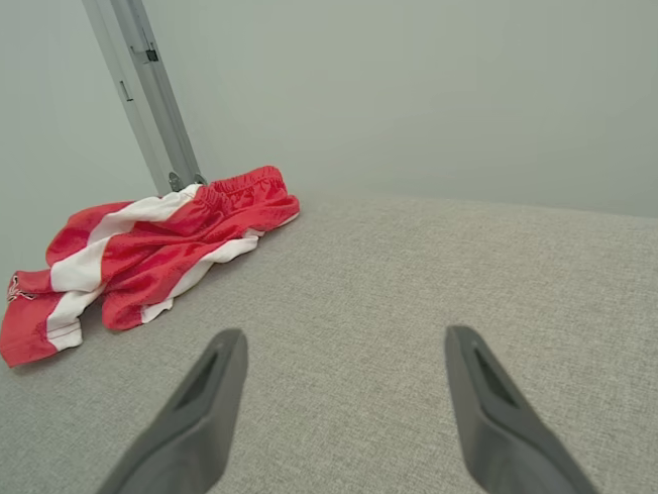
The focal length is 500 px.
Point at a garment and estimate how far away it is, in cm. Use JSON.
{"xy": [132, 252], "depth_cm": 40.8}
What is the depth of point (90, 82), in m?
0.85
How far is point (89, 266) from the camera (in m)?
0.39
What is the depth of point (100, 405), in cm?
32.0
